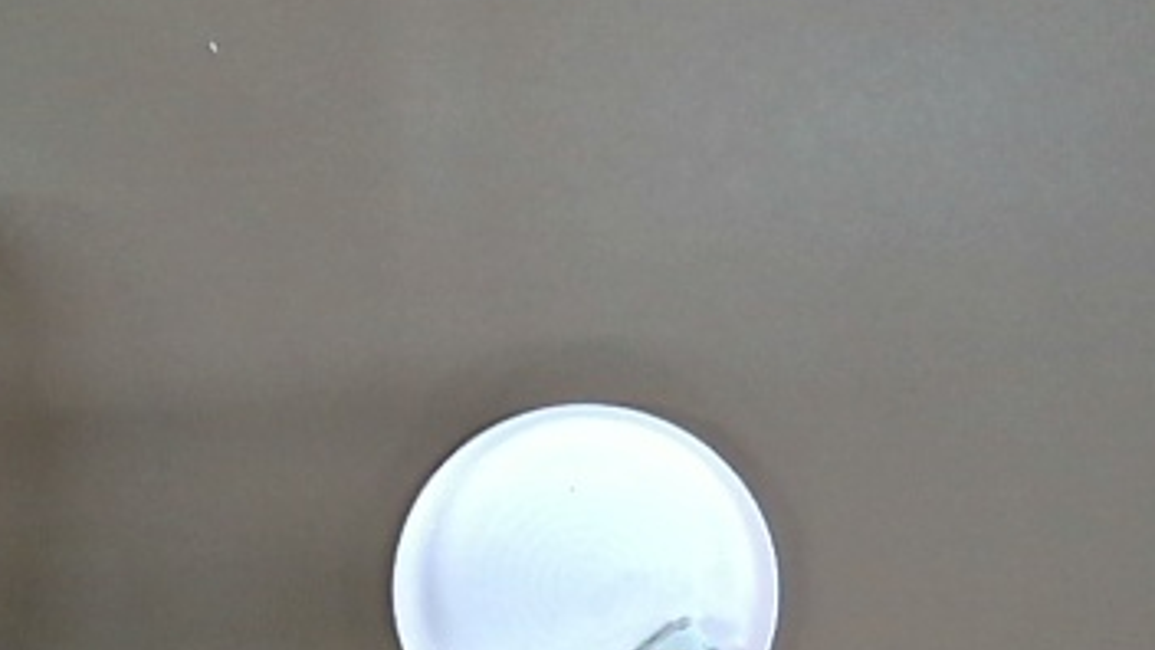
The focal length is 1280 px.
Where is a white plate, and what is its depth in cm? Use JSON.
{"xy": [582, 526], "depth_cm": 61.6}
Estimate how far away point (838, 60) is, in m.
0.588
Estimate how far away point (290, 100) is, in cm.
59.4
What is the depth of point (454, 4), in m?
0.587
